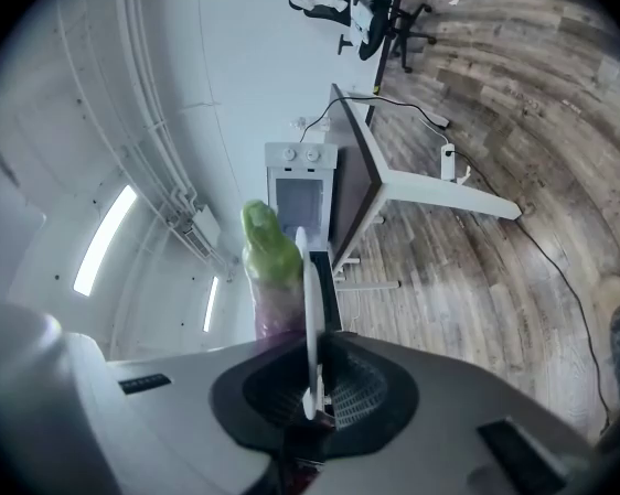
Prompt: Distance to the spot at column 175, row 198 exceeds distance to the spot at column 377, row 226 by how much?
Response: The gap is 1.7ft.

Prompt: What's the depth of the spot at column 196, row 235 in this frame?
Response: Looks like 9.3ft.

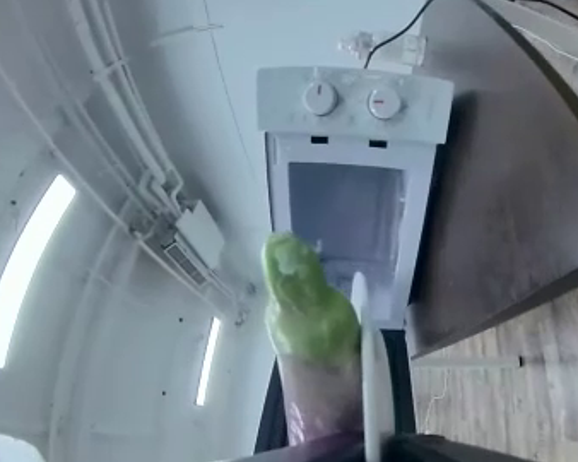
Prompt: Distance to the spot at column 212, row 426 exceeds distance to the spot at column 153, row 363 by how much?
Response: The gap is 1.7ft.

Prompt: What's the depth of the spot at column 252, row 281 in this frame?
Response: Looks like 17.1ft.

